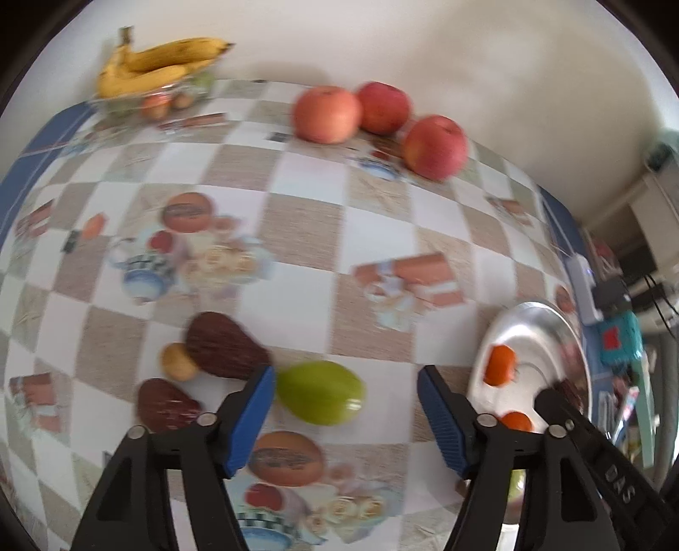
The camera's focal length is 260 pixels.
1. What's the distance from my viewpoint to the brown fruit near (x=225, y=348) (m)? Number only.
0.132
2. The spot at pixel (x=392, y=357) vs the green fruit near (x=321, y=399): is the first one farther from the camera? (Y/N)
Y
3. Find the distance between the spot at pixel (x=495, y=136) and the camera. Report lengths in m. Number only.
0.337
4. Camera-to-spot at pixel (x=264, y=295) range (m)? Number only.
0.177
